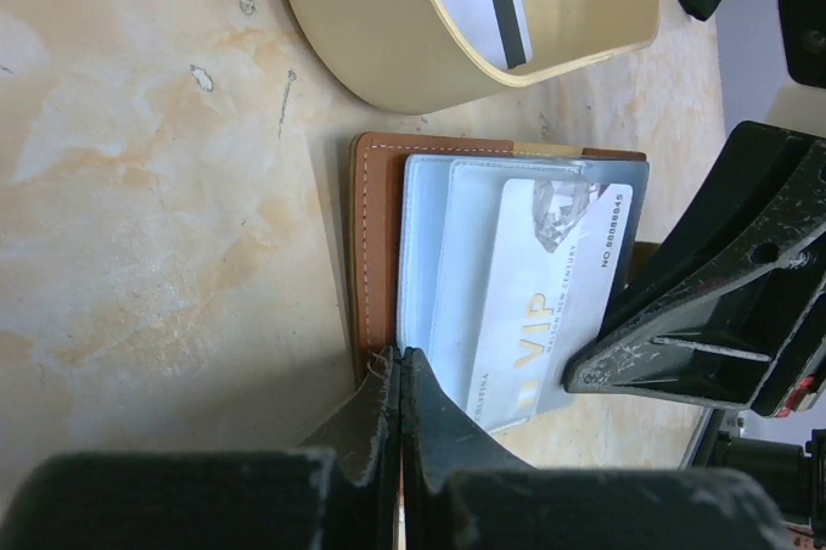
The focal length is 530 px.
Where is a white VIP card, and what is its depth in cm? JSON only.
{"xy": [561, 224], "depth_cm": 16.3}
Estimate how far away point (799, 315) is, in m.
0.185
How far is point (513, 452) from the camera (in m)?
0.212
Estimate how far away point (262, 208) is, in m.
0.125
